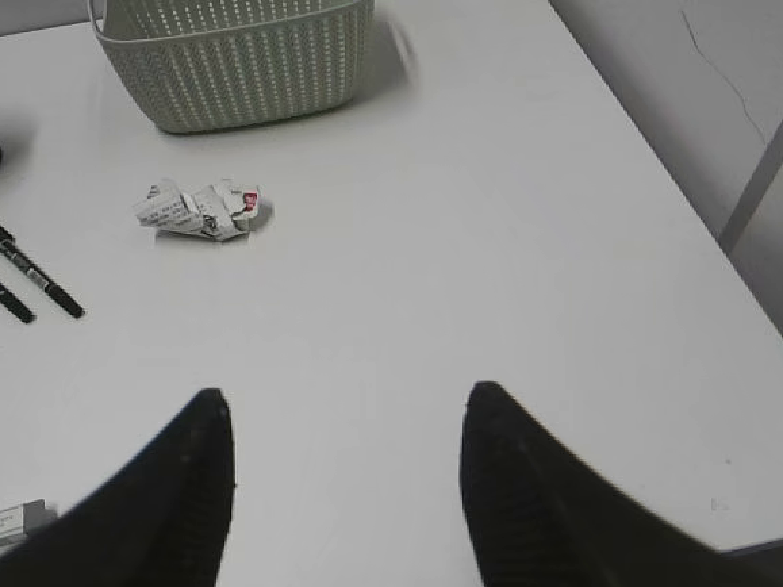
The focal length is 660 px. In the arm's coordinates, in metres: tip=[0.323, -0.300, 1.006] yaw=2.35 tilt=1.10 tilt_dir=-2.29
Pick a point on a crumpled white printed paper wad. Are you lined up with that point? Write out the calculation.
Crumpled white printed paper wad: pixel (202, 208)
Where the gripper would land if lowered vertically: below the picture
Offset right in the picture ≈ -0.114 m
Offset up in the picture ≈ 0.263 m
Picture right, in the arm's axes = (cos(yaw), sin(yaw)) = (cos(2.35), sin(2.35)) = (-0.703, 0.711)
Picture up, in the arm's axes = (-sin(yaw), cos(yaw)) = (-0.711, -0.703)
Move = offset right * picture right + offset up * picture up = -0.114 * (-0.703, 0.711) + 0.263 * (-0.711, -0.703) = (-0.107, -0.266) m
Goal = tip + move = (0.323, -0.300) + (-0.107, -0.266) = (0.216, -0.566) m
Distance to move = sqrt((-0.107)^2 + (-0.266)^2) = 0.287 m
Lined up (within 0.02 m)? 0.287 >= 0.02, so no
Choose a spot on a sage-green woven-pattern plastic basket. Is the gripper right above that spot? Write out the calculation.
Sage-green woven-pattern plastic basket: pixel (238, 61)
Where the gripper would land if lowered vertically: below the picture
Offset right in the picture ≈ -0.086 m
Offset up in the picture ≈ 0.357 m
Picture right, in the arm's axes = (cos(yaw), sin(yaw)) = (cos(2.35), sin(2.35)) = (-0.703, 0.711)
Picture up, in the arm's axes = (-sin(yaw), cos(yaw)) = (-0.711, -0.703)
Move = offset right * picture right + offset up * picture up = -0.086 * (-0.703, 0.711) + 0.357 * (-0.711, -0.703) = (-0.193, -0.312) m
Goal = tip + move = (0.323, -0.300) + (-0.193, -0.312) = (0.130, -0.612) m
Distance to move = sqrt((-0.193)^2 + (-0.312)^2) = 0.367 m
Lined up (within 0.02 m)? 0.367 >= 0.02, so no
